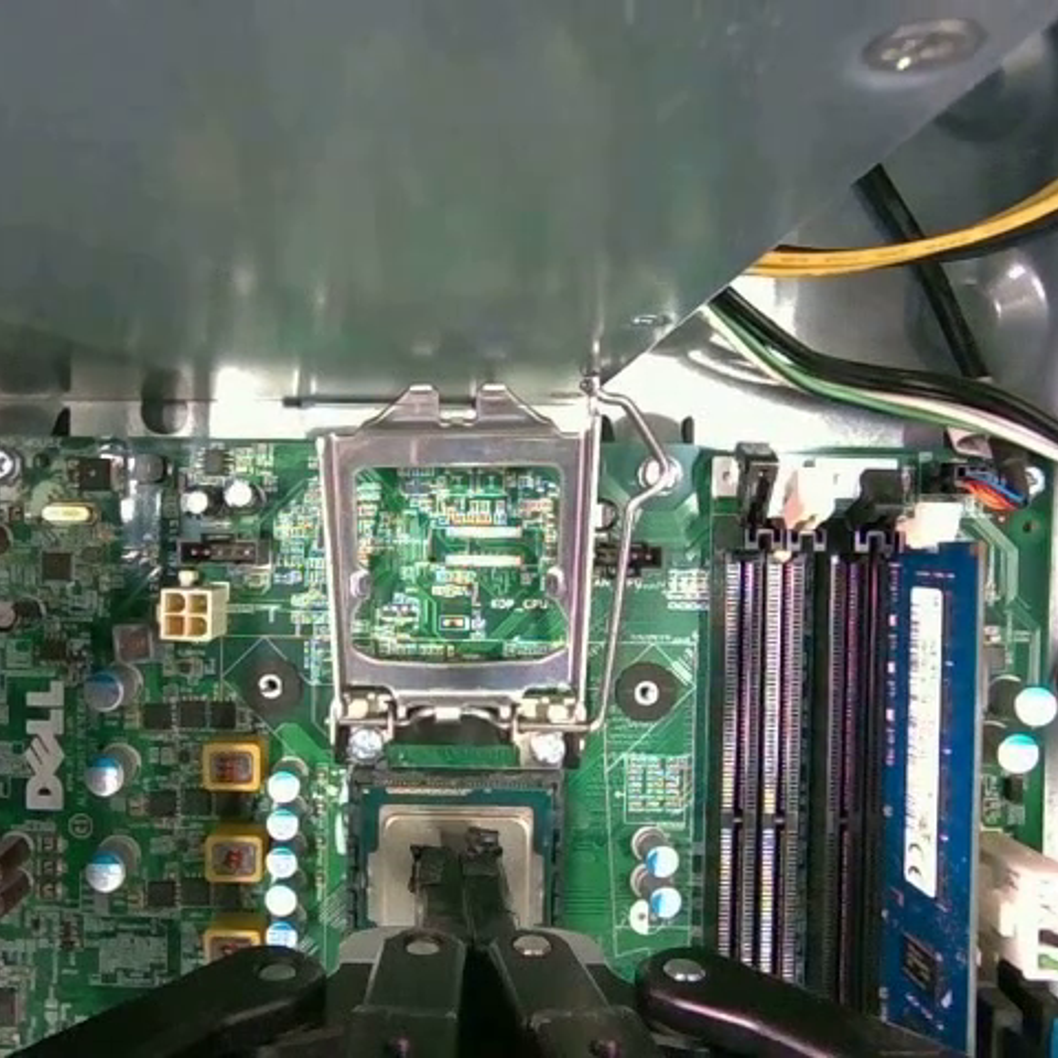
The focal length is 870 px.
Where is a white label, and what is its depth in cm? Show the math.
Position in the image: (926, 600)
Opposite edges: (921, 891), (927, 587)
Size in pixels = √((927 − 921)² + (891 − 587)²) = 304 px
Real size ≈ 5.4 cm
Depth = focal length × real size ÷ size in pixels = 870 × 5.4 ÷ 304 = 15.5 cm
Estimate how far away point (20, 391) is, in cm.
17.4
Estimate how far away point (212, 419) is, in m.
0.180
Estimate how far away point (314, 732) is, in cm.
17.6
